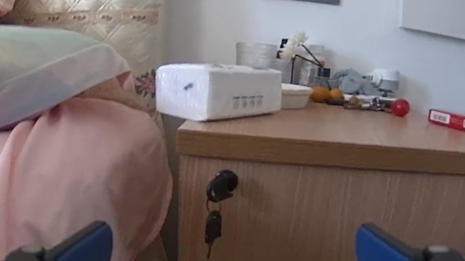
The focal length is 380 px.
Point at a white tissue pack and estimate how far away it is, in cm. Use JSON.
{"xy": [194, 91], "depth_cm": 39.9}
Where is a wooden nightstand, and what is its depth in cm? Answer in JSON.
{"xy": [319, 169], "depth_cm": 36.7}
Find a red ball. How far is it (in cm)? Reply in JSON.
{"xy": [399, 108], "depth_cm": 57.8}
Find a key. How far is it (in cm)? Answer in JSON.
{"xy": [214, 218], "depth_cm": 35.6}
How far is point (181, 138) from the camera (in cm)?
36.0
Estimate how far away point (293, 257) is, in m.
0.390
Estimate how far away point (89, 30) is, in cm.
63.1
